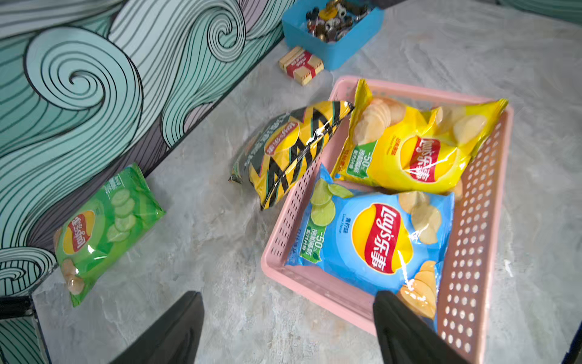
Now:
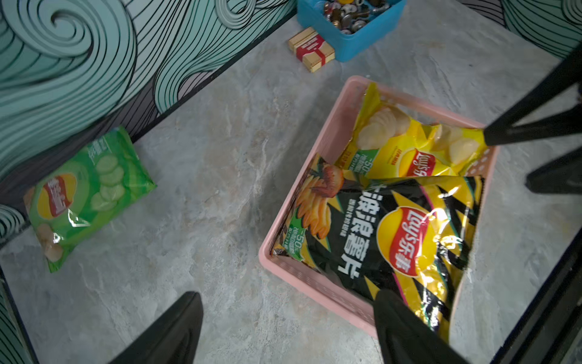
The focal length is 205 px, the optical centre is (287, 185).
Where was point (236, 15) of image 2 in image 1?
[228, 49]
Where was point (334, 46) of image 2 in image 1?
[321, 57]
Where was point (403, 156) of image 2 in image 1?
[403, 145]
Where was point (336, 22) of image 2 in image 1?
[321, 36]
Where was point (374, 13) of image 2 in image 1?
[357, 20]
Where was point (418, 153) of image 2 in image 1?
[421, 140]
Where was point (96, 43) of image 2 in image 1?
[107, 93]
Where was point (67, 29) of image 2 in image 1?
[83, 85]
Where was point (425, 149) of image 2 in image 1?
[428, 135]
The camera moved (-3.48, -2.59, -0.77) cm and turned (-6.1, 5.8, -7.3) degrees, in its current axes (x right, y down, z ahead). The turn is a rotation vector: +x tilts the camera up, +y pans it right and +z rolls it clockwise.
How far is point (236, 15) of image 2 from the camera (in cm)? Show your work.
In image 1: (228, 49)
Lens distortion: small, but non-square pixels can throw off triangulation
Depth ≈ 46.4 cm
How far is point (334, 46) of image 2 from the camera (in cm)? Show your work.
In image 1: (321, 57)
Lens distortion: small, but non-square pixels can throw off triangulation
Depth ≈ 46.9 cm
